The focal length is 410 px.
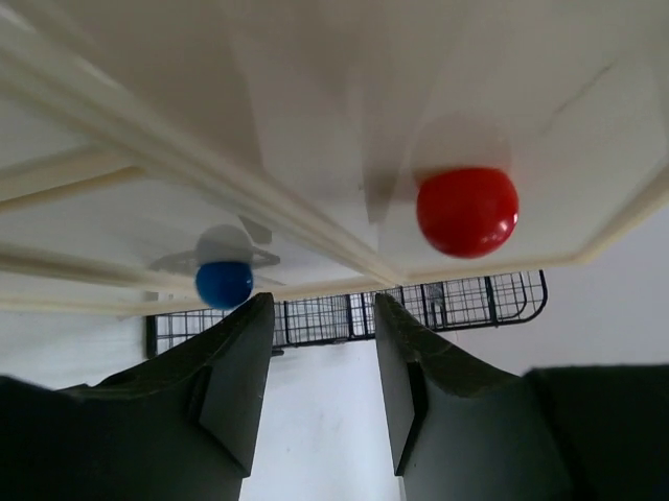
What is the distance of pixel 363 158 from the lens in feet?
0.211

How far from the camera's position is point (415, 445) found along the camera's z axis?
0.072m

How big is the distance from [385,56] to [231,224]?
0.060m

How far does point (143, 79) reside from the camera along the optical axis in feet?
0.138

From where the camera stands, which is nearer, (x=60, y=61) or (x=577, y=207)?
(x=60, y=61)

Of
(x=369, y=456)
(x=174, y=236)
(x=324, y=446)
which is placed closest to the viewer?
(x=174, y=236)

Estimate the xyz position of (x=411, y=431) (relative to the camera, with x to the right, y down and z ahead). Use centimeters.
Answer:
(1.4, 3.3, 7.6)

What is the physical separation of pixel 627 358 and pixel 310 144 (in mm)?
804

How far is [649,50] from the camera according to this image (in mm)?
44

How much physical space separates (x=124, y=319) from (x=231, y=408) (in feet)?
0.586

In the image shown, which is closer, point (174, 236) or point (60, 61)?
point (60, 61)

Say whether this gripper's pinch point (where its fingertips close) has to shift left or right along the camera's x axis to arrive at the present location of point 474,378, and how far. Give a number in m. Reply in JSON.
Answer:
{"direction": "right", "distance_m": 0.029}

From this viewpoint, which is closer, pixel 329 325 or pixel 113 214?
pixel 113 214

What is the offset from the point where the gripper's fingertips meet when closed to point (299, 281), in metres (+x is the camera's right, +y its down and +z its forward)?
(-0.011, -0.005, 0.032)

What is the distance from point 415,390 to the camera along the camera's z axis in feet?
0.231

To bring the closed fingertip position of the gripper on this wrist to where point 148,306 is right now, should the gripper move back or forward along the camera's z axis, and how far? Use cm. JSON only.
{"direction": "forward", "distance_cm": 6.5}

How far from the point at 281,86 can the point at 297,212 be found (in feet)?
0.134

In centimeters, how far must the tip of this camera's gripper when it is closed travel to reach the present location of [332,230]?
5.3

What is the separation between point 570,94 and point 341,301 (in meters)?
0.562

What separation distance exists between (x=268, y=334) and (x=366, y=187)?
80mm

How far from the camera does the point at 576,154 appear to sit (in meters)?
0.068

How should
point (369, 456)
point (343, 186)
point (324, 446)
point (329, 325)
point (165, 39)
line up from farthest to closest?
point (369, 456)
point (329, 325)
point (324, 446)
point (343, 186)
point (165, 39)

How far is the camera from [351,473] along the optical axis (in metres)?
0.545

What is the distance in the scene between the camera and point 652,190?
0.286 feet

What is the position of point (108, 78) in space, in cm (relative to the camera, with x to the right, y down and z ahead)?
(-2.3, -1.8, 4.1)

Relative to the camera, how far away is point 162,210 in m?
0.079

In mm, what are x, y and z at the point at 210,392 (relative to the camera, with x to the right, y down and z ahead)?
(-25, 26, 79)
